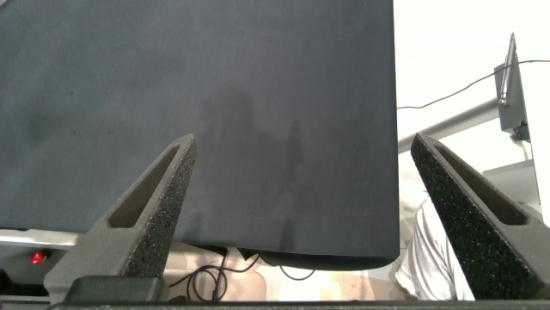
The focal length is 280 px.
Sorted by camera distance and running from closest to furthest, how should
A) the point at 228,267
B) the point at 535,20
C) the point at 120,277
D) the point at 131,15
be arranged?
the point at 120,277 < the point at 131,15 < the point at 535,20 < the point at 228,267

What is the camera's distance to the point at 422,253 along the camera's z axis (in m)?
0.913

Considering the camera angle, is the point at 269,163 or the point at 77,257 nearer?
the point at 77,257

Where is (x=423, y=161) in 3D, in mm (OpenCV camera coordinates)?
(59, 2, 115)

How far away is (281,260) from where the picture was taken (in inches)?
13.86

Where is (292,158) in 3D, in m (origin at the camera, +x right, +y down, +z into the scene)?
(0.017, 0.003, 0.353)

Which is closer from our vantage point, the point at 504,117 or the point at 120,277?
the point at 120,277

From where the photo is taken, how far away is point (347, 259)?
14.08 inches

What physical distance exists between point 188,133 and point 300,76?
0.554ft

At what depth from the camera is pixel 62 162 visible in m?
0.284

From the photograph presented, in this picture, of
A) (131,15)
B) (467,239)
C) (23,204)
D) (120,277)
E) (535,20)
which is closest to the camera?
(120,277)

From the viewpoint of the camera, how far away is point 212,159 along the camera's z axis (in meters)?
0.326

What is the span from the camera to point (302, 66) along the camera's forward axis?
1.275 feet

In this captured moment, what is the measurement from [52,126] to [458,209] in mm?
359

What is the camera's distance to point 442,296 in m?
0.837

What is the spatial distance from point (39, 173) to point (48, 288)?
28.6 cm

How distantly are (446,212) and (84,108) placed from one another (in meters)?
0.346

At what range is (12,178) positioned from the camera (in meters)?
0.269

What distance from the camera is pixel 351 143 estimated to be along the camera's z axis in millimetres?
381

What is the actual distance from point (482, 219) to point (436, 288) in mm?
964

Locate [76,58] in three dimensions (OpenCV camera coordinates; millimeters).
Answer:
(-228, -110, 312)

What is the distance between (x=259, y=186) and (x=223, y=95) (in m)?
0.122

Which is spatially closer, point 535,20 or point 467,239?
point 467,239
